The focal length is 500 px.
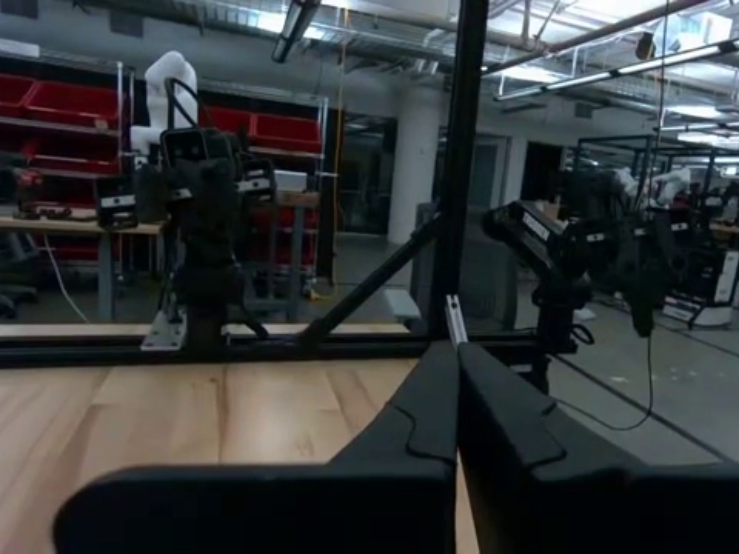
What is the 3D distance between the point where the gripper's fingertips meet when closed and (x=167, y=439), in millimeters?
496

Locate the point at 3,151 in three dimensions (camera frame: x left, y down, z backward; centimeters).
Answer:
(251.2, -86.7, -372.0)

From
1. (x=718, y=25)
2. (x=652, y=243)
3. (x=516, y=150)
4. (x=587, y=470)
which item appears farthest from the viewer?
(x=516, y=150)

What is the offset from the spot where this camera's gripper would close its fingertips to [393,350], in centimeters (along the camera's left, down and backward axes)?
(-1.9, 9.8, -69.9)

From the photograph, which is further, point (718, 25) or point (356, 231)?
point (356, 231)

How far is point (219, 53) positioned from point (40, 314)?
296.6cm

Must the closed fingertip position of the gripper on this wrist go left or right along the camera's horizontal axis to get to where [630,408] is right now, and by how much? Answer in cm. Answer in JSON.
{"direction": "right", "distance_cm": 132.5}

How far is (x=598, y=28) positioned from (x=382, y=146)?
223.2 cm

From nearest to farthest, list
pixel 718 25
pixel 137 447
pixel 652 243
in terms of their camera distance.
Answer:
pixel 137 447 < pixel 652 243 < pixel 718 25

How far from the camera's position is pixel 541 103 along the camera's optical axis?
15.793 ft

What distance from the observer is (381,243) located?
16.939 ft

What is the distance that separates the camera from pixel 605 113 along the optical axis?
4.874 m

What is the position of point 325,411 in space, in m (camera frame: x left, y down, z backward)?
(0.051, 0.162, -0.608)

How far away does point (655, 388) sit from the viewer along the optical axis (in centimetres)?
262.9

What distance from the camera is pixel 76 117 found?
12.431ft

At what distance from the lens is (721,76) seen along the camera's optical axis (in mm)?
4352

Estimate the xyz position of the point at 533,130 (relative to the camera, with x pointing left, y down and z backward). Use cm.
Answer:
(-164.2, -146.7, -483.4)

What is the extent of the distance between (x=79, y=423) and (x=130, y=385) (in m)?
0.100

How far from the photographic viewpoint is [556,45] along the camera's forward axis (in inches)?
172.24

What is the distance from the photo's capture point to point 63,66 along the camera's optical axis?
13.761 feet

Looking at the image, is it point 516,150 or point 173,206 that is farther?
point 516,150

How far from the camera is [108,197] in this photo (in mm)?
555

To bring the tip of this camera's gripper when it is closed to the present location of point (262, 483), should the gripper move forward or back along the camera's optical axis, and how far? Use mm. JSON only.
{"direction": "back", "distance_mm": 72}

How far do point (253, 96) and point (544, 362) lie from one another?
4.528 metres

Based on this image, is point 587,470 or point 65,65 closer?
point 587,470

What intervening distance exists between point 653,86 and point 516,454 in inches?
224.81

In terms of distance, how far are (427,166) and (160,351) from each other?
4.634 meters
